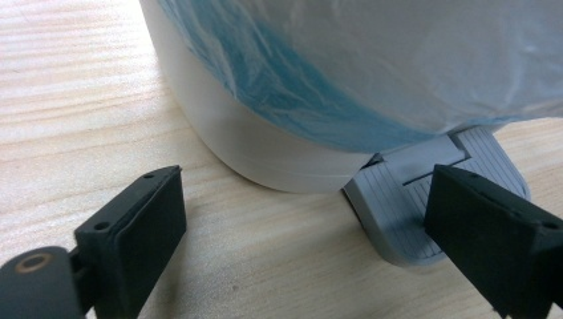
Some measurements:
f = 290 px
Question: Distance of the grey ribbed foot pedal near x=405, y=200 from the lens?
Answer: 9.5 centimetres.

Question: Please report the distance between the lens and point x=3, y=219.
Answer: 9.3 centimetres.

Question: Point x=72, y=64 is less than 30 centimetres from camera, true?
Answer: Yes.

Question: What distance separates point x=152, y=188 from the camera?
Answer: 7.1 centimetres.

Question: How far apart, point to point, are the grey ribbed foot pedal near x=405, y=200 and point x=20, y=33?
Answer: 18.4 centimetres.

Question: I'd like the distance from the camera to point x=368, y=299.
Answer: 9.8 centimetres.

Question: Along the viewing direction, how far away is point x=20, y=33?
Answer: 13.5 centimetres.

